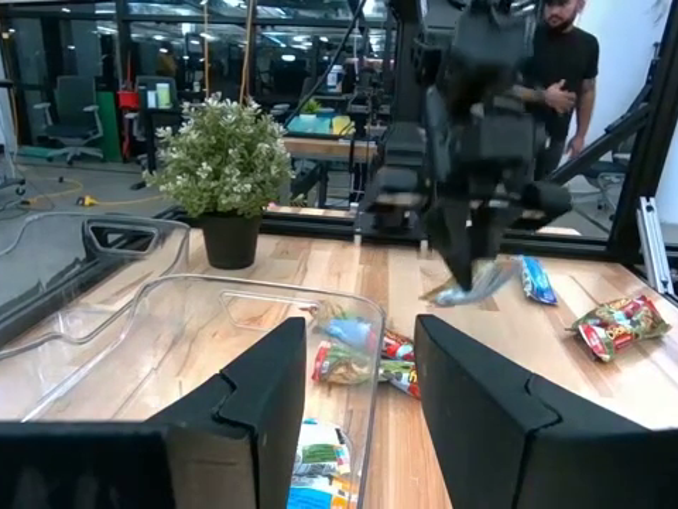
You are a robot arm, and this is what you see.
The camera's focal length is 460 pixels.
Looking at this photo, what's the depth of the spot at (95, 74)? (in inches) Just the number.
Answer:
194.3
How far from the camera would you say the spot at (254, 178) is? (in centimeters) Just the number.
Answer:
56.7
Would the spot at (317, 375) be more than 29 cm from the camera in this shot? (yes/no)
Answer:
Yes
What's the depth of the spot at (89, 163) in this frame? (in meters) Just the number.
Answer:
5.488
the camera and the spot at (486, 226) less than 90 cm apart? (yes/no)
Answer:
Yes
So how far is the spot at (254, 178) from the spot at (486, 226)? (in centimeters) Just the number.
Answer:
29.1
